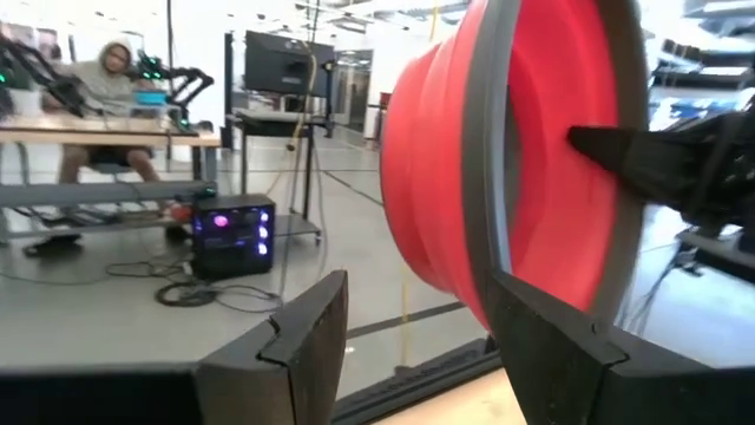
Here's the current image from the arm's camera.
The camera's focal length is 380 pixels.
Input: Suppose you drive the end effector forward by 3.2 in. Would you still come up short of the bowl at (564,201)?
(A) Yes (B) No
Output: (A) Yes
